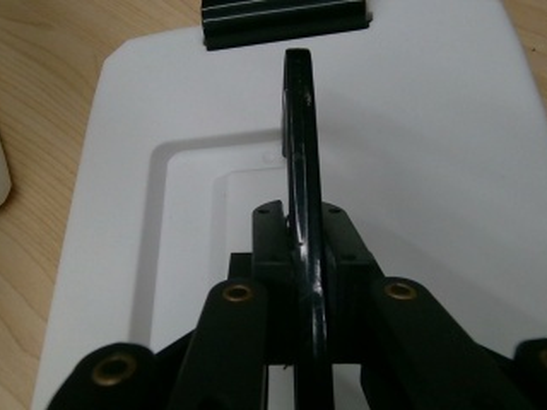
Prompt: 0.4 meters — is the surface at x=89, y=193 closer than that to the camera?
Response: yes

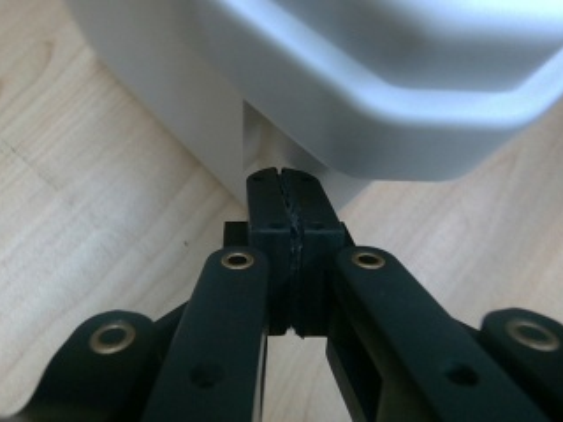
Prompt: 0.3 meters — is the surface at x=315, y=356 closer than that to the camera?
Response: yes

